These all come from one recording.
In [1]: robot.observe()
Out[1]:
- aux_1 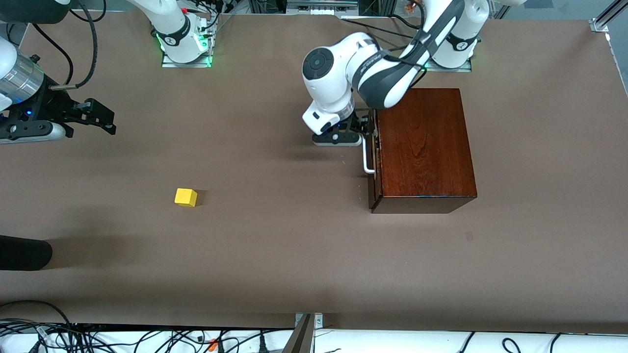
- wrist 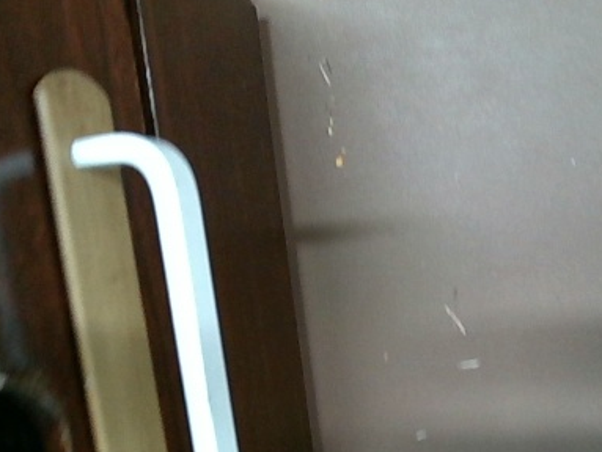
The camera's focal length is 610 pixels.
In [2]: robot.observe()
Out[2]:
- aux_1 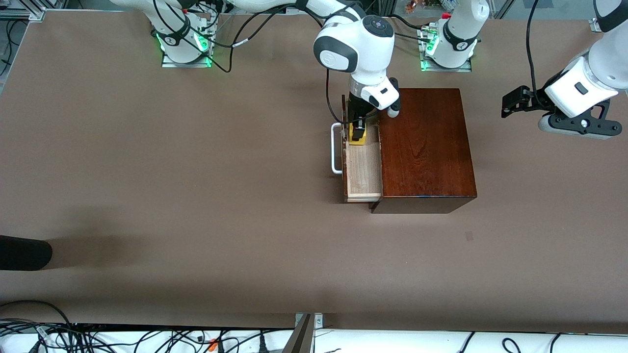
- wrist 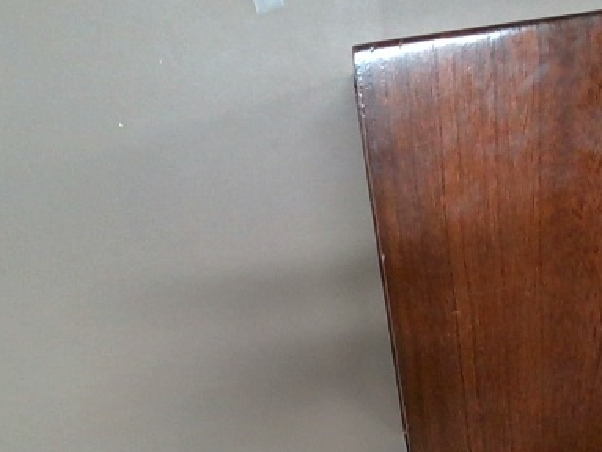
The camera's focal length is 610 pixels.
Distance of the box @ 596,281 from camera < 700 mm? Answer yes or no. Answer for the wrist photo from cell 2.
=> yes
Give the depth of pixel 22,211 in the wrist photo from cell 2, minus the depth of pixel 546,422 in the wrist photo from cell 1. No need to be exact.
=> 275 mm
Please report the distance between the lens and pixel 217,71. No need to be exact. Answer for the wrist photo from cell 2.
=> 533 mm
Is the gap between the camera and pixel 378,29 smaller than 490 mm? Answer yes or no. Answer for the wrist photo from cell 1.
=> yes
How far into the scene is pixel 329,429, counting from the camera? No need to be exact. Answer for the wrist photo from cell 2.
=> 580 mm
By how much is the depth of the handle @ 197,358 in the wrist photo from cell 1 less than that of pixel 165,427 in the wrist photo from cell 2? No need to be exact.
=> 420 mm
